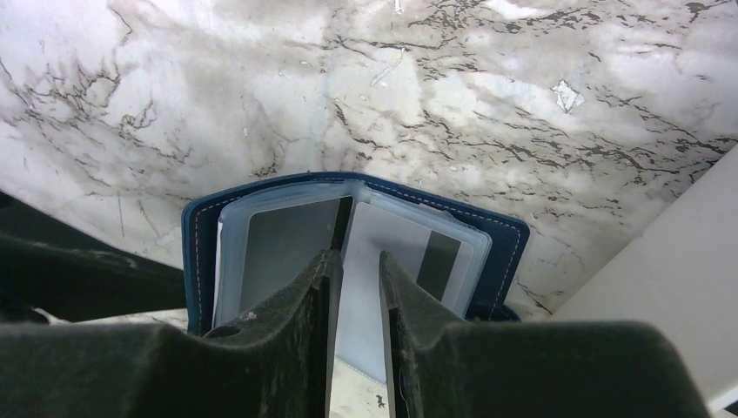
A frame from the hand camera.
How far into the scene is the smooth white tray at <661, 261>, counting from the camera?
12.4 cm
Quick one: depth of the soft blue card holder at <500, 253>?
16.3 cm
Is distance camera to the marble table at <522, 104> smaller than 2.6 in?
Nope
